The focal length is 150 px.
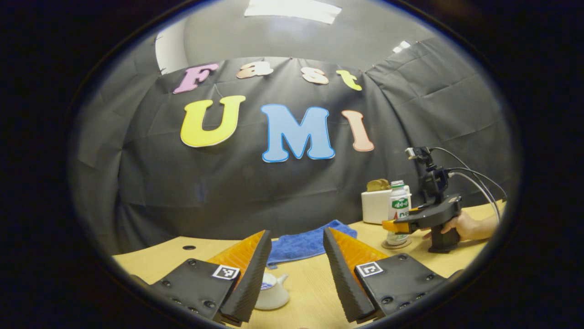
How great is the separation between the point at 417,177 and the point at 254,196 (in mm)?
978

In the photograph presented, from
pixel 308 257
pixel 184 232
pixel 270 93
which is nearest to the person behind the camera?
pixel 308 257

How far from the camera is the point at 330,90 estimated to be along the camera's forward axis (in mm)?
812

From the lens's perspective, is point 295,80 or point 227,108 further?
point 295,80

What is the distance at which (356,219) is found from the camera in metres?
0.675

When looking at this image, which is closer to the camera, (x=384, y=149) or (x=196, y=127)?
(x=196, y=127)

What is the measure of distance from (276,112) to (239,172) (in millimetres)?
378

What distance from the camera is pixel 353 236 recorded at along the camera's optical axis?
443 mm

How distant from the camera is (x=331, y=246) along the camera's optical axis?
4.11 inches

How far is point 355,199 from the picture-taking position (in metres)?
0.692

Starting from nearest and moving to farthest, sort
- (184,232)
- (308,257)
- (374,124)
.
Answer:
1. (308,257)
2. (184,232)
3. (374,124)

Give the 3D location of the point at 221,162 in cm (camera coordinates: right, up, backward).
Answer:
(-32.9, 2.7, -59.5)

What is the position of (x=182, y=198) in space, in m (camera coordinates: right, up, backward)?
(-0.529, -0.162, -0.520)

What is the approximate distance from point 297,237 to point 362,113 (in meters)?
0.879

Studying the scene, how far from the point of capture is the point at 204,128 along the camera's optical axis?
0.597 meters

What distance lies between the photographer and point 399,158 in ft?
2.469

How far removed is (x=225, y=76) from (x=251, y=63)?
0.837 feet

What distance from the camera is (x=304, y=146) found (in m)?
0.687

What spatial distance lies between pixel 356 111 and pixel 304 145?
474 millimetres

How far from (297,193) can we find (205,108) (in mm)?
687

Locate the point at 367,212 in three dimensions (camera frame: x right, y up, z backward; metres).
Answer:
(0.338, -0.240, -0.607)

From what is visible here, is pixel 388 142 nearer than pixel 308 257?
No

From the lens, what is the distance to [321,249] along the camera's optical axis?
39.7 cm
